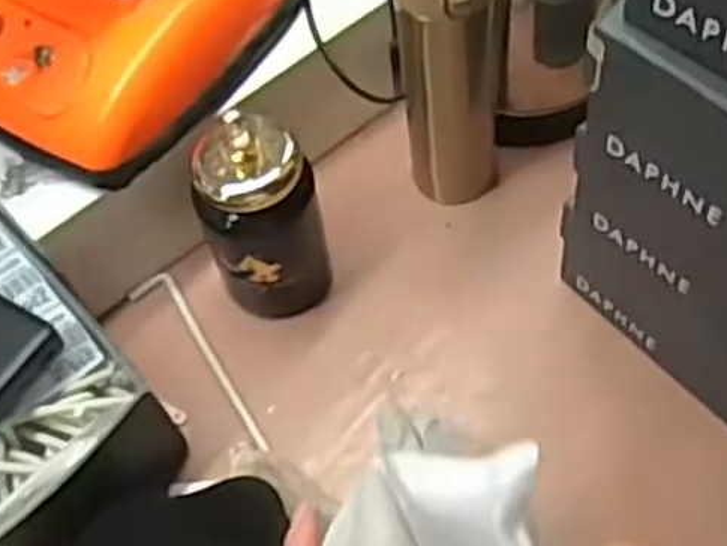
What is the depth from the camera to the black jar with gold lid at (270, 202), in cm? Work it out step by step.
Edge pixels: (237, 110), (278, 319)
Actual size across the line of sight ≈ 14.1 cm
Apparent size = √((278 - 237)² + (319 - 110)²) = 213 px
Focal length ≈ 1040 px
Depth = focal length · actual size / apparent size = 1040 · 14.1 / 213 = 68.8 cm
